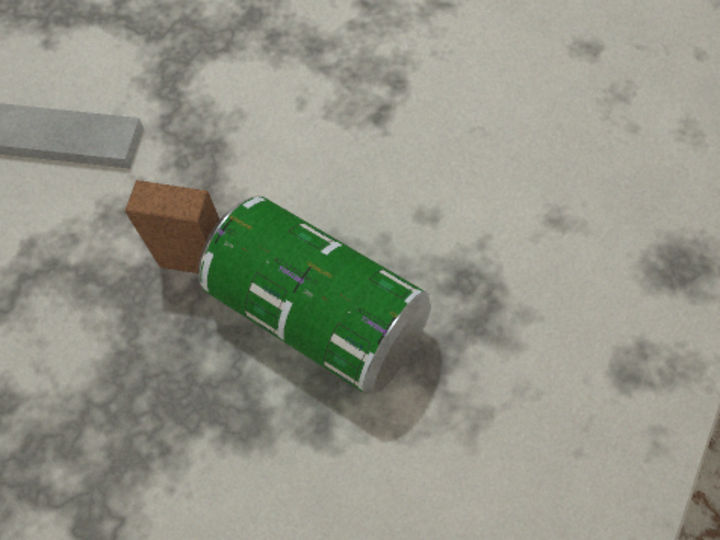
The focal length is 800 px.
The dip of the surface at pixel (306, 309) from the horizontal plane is 35 deg.
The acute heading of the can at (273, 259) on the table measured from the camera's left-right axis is 34 deg.
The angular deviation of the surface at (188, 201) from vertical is 90 deg.
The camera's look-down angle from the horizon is 64 deg.
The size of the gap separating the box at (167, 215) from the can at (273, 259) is 4 mm.
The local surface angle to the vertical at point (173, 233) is 0 deg.
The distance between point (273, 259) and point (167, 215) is 64 mm.
